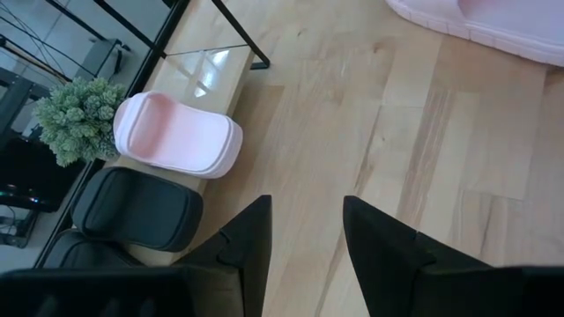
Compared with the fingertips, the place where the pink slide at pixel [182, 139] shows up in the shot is higher.
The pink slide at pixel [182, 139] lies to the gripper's left.
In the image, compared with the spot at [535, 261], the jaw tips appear higher.
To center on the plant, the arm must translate left.
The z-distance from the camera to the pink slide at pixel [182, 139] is 14 inches.
